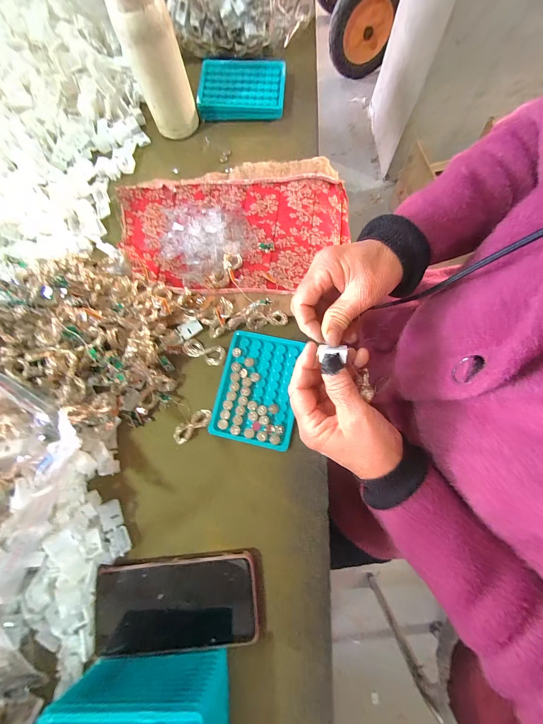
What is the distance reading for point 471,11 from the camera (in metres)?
0.682

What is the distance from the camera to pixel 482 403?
208mm

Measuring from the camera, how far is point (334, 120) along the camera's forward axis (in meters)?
1.288

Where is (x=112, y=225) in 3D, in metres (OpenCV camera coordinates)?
(-0.237, -0.203, 0.388)

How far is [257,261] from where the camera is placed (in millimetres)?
351

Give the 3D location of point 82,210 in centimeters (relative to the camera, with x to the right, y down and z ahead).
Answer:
(-27.7, -22.3, 38.4)

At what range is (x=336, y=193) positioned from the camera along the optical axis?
0.383m

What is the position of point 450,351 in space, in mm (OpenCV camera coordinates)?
(169, -10, 246)

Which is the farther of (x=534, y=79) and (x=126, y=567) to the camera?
(x=534, y=79)

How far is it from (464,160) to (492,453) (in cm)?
27.6

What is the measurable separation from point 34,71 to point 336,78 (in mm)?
1551

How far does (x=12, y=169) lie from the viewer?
1.237 ft

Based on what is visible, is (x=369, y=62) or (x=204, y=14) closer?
(x=204, y=14)

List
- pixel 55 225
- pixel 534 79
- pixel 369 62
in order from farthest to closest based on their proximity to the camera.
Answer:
pixel 369 62
pixel 534 79
pixel 55 225

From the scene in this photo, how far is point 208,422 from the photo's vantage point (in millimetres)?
308

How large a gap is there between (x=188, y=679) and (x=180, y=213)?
51.4 cm

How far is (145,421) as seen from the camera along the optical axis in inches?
12.47

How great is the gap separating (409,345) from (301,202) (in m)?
0.244

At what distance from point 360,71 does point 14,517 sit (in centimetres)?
202.8

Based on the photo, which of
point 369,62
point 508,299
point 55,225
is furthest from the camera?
point 369,62

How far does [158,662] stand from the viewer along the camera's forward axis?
246 mm

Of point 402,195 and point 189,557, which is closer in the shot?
point 189,557

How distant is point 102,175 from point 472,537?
0.626 meters
